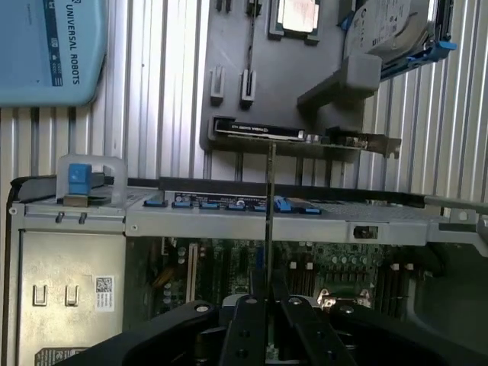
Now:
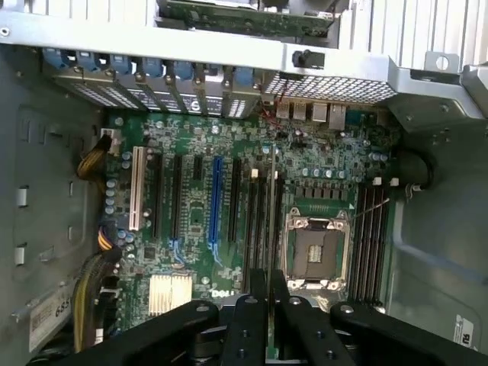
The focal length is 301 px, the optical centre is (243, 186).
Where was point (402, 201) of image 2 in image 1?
[415, 279]
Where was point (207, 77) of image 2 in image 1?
hidden
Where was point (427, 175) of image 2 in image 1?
[439, 266]
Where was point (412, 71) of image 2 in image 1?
[440, 224]
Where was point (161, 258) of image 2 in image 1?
hidden
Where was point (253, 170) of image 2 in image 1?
[292, 262]
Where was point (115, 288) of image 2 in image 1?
hidden
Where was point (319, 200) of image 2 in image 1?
[345, 282]
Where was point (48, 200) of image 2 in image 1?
[136, 321]
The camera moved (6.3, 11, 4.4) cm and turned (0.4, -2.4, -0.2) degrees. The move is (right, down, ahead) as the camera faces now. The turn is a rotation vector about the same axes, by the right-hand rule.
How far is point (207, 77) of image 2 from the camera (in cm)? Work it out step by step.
In image 1: hidden, so can't triangulate
Estimated depth ≈ 20.9 cm
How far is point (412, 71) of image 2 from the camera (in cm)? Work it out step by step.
In image 1: (440, 224)
Lens distortion: small
Corrected for the turn = (440, 224) rotated by (-0.4, 2.4, 0.2) degrees = (459, 228)
Parallax in y = 228 − 71 = 157 px
Pixels from centre = 228 − 186 = 42 px
Depth = (focal length × move down − pixels from centre × move ahead) ÷ parallax = (301 × 11 − 42 × 4.4) ÷ 157 = (3311 − 184.8) ÷ 157 = 3126.2 ÷ 157 = 19.9 cm
